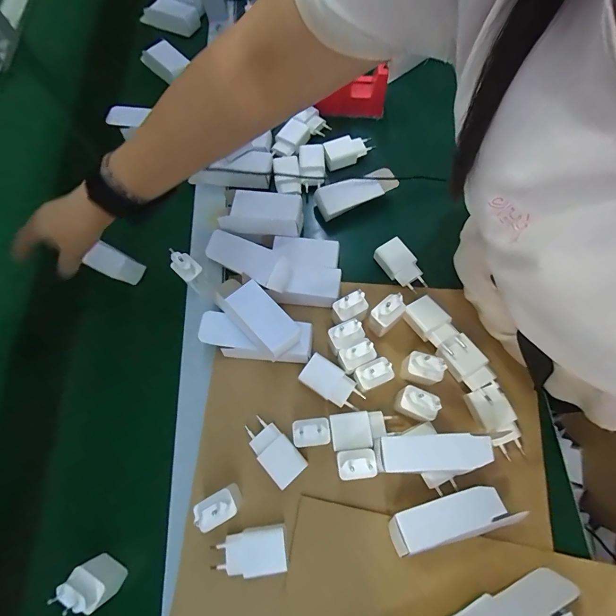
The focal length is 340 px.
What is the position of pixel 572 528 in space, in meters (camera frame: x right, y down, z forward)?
(0.280, 0.234, 0.363)

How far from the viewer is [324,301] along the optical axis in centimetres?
44.3

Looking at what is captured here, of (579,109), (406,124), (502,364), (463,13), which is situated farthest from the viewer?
(406,124)

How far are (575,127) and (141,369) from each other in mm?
564

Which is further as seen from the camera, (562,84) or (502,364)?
(502,364)

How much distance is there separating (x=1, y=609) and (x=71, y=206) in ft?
1.62

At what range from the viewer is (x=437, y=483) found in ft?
1.23

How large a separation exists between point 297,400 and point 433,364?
167mm

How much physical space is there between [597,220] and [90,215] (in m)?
0.40

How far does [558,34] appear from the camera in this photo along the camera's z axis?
160mm

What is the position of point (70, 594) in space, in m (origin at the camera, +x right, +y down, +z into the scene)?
(-0.224, 0.270, 0.324)

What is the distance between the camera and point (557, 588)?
0.32 meters

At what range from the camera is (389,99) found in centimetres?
54.8

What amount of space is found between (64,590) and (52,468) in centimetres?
20.7

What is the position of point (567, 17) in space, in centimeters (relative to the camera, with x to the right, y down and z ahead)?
(11.7, -13.1, 15.4)

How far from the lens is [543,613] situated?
30.4cm

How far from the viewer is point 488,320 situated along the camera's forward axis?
0.39m

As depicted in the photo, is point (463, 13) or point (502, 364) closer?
point (463, 13)

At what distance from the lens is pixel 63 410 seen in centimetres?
49.0

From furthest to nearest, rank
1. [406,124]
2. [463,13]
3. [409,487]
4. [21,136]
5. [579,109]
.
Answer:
[21,136] → [406,124] → [409,487] → [463,13] → [579,109]

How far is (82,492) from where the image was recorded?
1.618ft

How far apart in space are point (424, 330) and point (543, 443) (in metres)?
0.19

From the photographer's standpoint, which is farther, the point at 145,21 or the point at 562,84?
the point at 145,21
